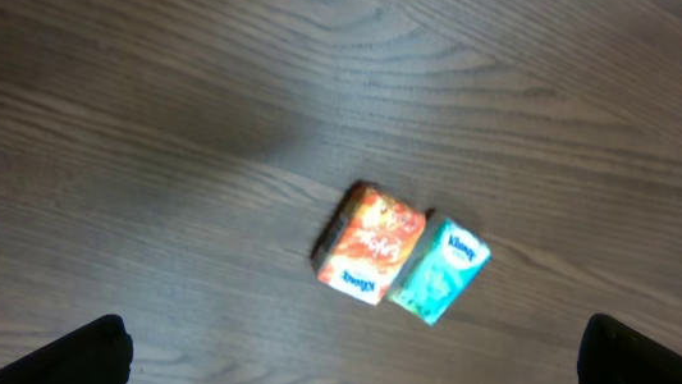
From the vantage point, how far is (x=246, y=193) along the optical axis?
287 mm

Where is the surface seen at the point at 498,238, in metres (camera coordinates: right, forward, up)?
(0.129, 0.342, -0.038)

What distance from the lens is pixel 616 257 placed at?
0.376 m

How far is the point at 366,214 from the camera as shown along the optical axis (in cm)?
28.1

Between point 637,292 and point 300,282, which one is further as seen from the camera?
point 637,292

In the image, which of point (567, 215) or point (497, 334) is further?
point (497, 334)

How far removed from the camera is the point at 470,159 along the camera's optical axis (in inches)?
12.38

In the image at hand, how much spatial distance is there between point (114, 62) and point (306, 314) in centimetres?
22.1

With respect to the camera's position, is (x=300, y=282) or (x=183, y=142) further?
(x=300, y=282)

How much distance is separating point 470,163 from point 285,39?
0.528ft

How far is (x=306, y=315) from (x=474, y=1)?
258 mm

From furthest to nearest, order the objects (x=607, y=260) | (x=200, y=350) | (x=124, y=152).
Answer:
1. (x=607, y=260)
2. (x=200, y=350)
3. (x=124, y=152)

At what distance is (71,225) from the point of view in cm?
26.9

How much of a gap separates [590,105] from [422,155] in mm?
139

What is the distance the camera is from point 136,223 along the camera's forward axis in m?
0.277

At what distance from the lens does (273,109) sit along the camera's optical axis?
27.3 cm

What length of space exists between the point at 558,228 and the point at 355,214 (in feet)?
0.615

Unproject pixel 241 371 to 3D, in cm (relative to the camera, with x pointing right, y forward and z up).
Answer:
(-8.1, 33.2, -14.5)

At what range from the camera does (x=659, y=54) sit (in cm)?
32.1

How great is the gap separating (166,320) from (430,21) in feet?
0.928

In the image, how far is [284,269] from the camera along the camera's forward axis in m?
0.311

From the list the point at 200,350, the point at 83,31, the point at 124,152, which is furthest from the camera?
the point at 200,350

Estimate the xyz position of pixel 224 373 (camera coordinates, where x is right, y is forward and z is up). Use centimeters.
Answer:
(-9.3, 32.9, -14.5)
